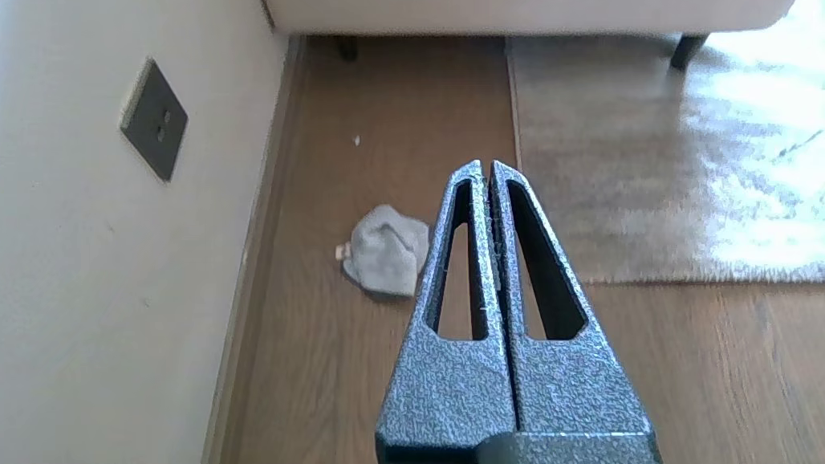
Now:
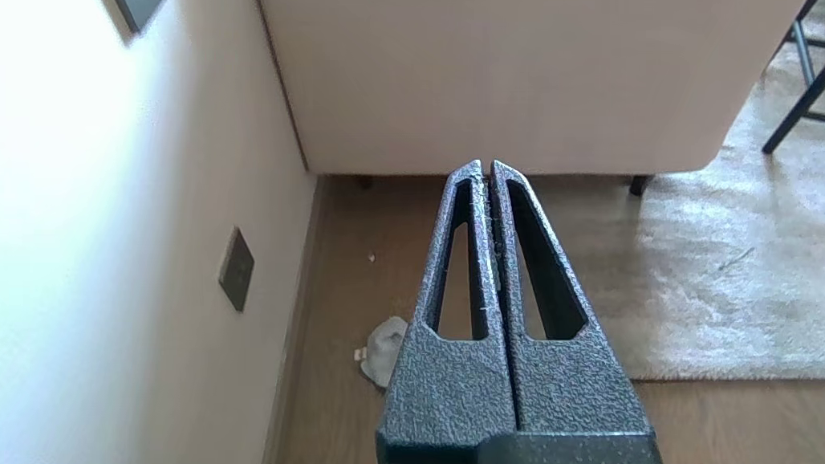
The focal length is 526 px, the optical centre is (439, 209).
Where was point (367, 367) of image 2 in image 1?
[351, 266]
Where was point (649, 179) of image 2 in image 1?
[695, 50]
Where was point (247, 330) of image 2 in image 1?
[181, 212]
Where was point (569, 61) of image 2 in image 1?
out of view
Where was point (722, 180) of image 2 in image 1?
[783, 53]
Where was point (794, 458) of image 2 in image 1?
out of view
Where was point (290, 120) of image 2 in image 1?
out of view
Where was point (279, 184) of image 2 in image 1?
[227, 27]
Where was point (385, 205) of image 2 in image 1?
[373, 81]
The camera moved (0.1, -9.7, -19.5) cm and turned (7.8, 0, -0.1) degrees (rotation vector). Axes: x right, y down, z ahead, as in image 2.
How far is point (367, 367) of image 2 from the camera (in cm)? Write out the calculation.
Match in image 1: (351, 266)
Lens distortion: small
Without the rotation = (351, 266) rotated by (-7.8, 0, 0.1) degrees = (349, 340)
Parallax in y = 340 - 367 = -27 px
Pixels from centre = 340 - 209 = 131 px
Depth = (focal length * move down - pixels from centre * move ahead) / parallax = (526 * (-9.7) - 131 * (-19.5)) / (-27) = (-5102.2 - (-2554.5)) / (-27) = -2547.7 / (-27) = 94.4 cm
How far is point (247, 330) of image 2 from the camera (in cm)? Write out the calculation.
Match in image 1: (181, 212)
Lens distortion: small
Without the rotation = (181, 212) rotated by (-7.8, 0, 0.1) degrees = (178, 284)
Parallax in x = 178 - 247 = -69 px
Pixels from centre = 178 - 439 = -261 px
Depth = (focal length * move right - pixels from centre * move ahead) / parallax = (526 * 0.1 - (-261) * (-19.5)) / (-69) = (52.6 - 5089.5) / (-69) = -5036.9 / (-69) = 73.0 cm
